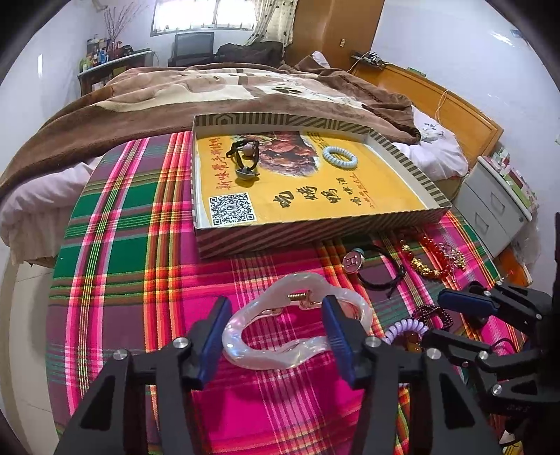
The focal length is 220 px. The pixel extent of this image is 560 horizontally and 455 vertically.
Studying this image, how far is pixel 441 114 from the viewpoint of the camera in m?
0.944

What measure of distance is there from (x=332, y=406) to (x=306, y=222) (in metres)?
0.130

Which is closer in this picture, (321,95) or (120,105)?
(120,105)

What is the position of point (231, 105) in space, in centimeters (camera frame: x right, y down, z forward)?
(-13.2, -39.2, 50.4)

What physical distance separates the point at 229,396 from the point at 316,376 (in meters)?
0.057

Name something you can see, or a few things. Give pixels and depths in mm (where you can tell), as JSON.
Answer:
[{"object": "brown blanket", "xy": [210, 91], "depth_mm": 584}, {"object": "pearly white hair clip", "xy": [298, 326], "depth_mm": 141}, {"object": "bead", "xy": [246, 149], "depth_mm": 245}, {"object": "pale blue coil bracelet", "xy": [340, 158]}, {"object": "striped box lid tray", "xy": [315, 231], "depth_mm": 170}]

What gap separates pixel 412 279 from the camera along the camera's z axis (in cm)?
18.4

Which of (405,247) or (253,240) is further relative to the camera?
(405,247)

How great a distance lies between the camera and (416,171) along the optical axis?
28.3 cm

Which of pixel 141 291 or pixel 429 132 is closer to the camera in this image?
pixel 141 291

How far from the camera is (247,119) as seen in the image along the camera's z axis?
287 mm

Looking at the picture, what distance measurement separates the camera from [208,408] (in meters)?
0.096

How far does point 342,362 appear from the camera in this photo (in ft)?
0.252

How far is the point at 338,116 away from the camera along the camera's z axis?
0.655 m

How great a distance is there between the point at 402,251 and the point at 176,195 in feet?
0.796

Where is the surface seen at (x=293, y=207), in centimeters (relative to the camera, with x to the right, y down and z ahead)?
(1.4, -3.7, 20.7)

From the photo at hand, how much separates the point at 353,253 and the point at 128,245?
193 millimetres

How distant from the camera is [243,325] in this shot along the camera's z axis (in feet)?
0.340
